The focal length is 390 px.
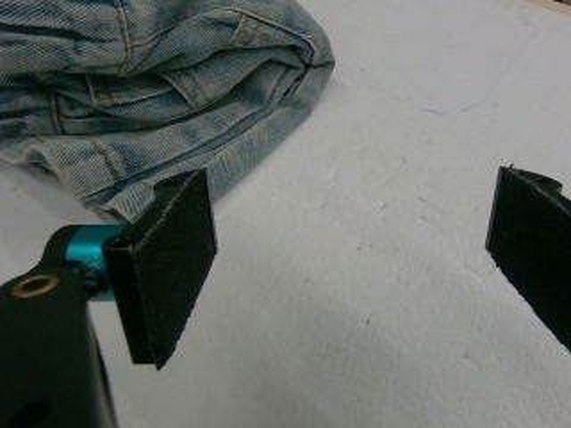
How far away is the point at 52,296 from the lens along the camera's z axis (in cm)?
6.7

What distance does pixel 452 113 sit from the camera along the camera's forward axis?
0.740 feet

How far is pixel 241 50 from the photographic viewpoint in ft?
0.650

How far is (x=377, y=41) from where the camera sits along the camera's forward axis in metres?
0.275

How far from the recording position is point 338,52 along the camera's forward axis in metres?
0.265

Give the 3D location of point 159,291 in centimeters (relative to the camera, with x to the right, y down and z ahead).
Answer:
(-2.5, 1.6, 8.2)

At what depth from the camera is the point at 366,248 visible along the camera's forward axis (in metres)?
0.168

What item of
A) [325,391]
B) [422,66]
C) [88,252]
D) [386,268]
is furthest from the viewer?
[422,66]

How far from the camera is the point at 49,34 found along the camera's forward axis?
156 mm

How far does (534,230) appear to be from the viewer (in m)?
0.086

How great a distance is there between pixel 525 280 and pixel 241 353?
97mm

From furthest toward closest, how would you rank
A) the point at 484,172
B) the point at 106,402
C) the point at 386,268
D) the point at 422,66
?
the point at 422,66 > the point at 484,172 > the point at 386,268 > the point at 106,402

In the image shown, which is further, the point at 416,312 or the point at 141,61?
the point at 141,61

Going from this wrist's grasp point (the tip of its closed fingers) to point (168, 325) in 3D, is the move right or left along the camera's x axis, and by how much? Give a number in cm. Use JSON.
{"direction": "left", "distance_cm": 4.4}

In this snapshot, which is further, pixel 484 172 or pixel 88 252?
pixel 484 172

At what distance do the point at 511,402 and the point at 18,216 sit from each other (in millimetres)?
214

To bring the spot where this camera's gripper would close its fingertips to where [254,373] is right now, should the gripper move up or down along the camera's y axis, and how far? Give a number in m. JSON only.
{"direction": "down", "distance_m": 0.050}

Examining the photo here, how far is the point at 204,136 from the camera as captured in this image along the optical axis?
190mm

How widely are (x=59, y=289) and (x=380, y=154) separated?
0.168 m

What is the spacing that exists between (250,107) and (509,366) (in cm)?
16.8

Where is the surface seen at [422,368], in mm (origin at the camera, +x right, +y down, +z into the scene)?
(50, 56, 137)

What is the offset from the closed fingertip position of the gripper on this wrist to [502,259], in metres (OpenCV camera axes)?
(0.039, 0.006, -0.012)

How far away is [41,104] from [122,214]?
0.067 metres

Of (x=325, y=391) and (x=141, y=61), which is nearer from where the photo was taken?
(x=325, y=391)

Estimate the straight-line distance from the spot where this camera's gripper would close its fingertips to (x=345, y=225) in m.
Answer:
0.066

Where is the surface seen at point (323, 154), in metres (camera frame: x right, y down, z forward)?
(0.021, -0.032, 0.205)

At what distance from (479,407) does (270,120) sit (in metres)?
0.161
